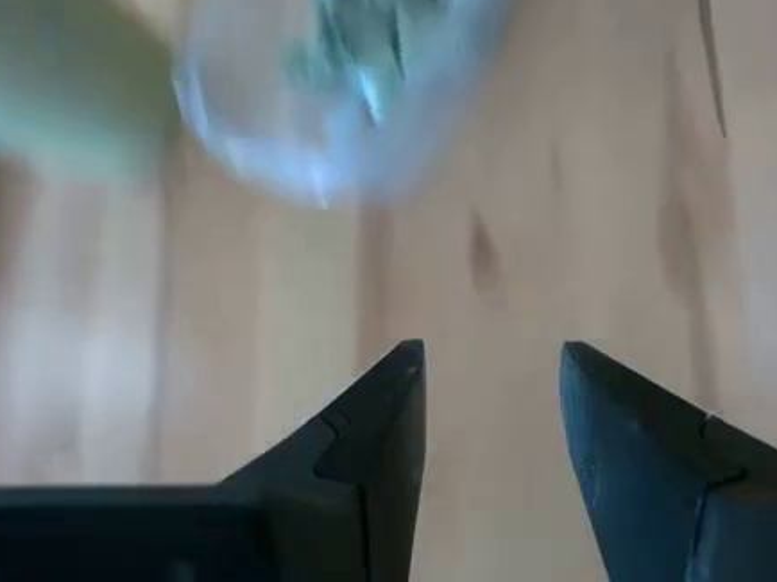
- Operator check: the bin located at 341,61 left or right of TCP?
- Should be left.
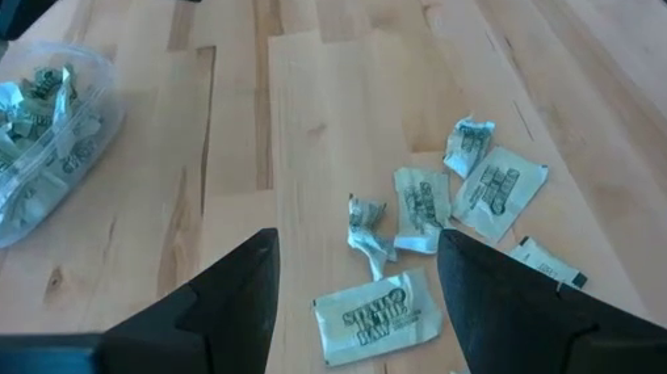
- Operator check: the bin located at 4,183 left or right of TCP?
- Should be left.
